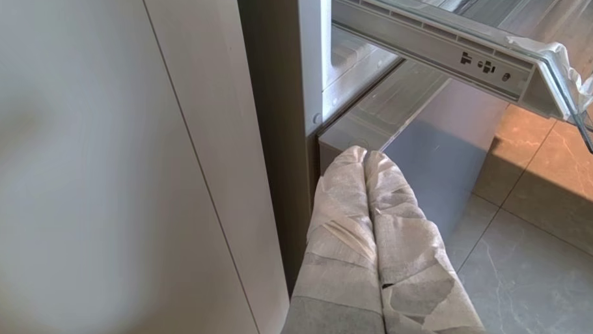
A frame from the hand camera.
[request] So which is further, the spot at (561, 239) or the spot at (392, 21)?
[reply] The spot at (561, 239).
[request] Which is at a greater distance from the camera, the spot at (40, 112) or the spot at (211, 310)?
[reply] The spot at (211, 310).
[request] Which lies at a shorter distance from the camera: the spot at (373, 109) or the spot at (200, 174)?
[reply] The spot at (200, 174).
[request] What depth does the camera see the spot at (220, 40) at? Round it.
[reply] Approximately 27 centimeters.
[request] How far from the spot at (200, 174) is the spot at (220, 40)? Round it.
[reply] Approximately 10 centimeters.
[request] How far does the spot at (392, 21) sit from the spot at (561, 239)? Round it.
[reply] Approximately 110 centimeters.
